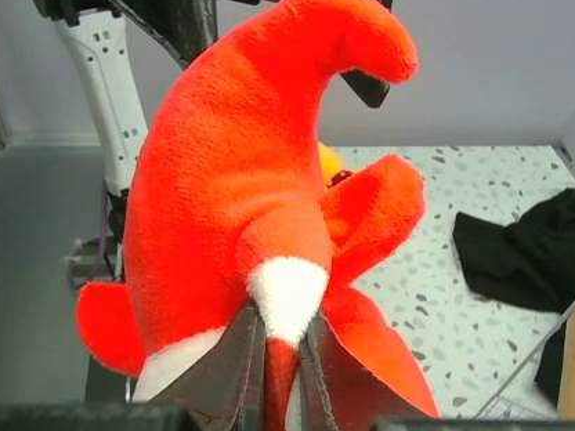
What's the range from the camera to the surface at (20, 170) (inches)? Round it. 34in, roughly.
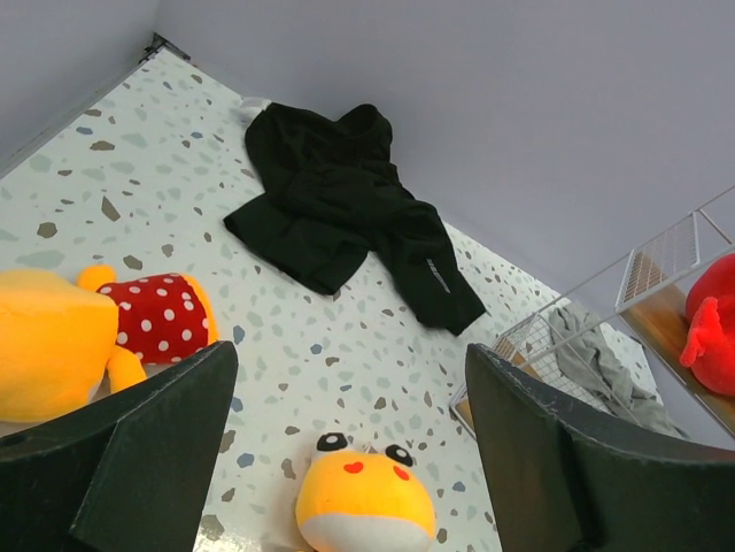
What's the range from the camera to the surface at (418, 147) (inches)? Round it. 29in, roughly.
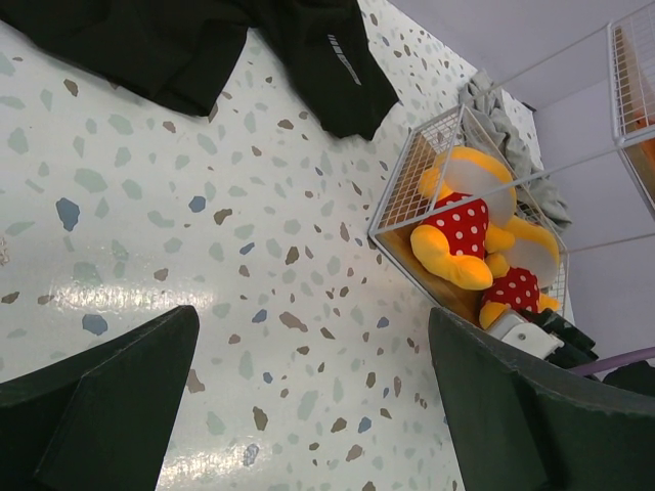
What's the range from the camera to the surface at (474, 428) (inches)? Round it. 4in, roughly.
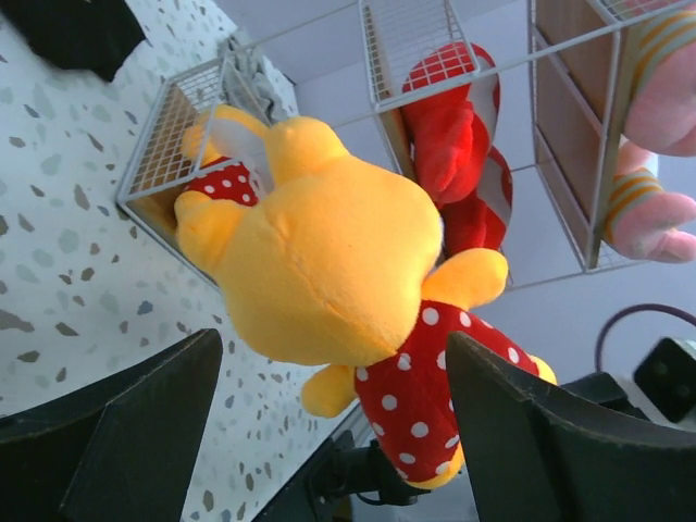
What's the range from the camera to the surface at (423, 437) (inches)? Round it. 7in, roughly.
